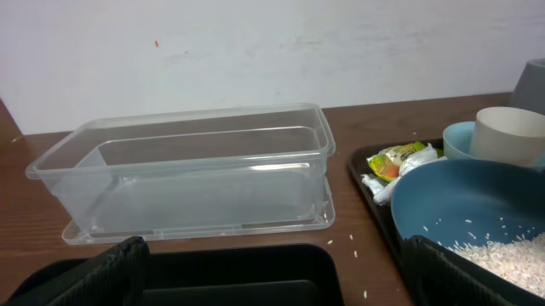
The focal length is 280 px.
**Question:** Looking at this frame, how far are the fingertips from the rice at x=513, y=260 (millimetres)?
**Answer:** 283 mm

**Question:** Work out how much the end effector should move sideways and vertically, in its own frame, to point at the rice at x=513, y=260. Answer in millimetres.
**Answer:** right: 223 mm; down: 129 mm

